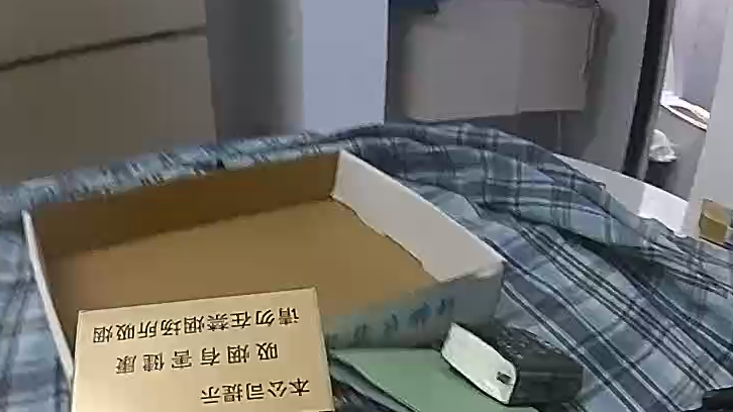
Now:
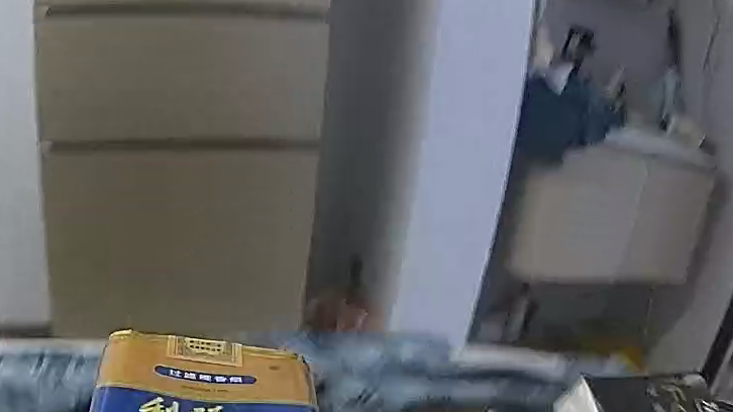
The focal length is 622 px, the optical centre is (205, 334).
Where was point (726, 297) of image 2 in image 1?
[628, 118]
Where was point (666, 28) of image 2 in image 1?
out of view
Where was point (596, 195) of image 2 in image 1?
[477, 37]
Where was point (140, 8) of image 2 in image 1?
out of view
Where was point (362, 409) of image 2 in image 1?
[253, 175]
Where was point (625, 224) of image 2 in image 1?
[512, 61]
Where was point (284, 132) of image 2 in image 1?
[172, 22]
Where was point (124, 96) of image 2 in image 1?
[24, 17]
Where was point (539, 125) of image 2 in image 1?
out of view
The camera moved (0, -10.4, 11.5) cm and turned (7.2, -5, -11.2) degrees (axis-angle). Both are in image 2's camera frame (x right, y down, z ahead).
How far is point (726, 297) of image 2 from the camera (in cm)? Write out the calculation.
Same point in image 1: (628, 118)
Lens distortion: too large to triangulate
Depth by eye ≈ 148.2 cm
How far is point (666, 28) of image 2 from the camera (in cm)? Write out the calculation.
Same point in image 1: out of view, so can't triangulate
Depth by eye ≈ 148.3 cm
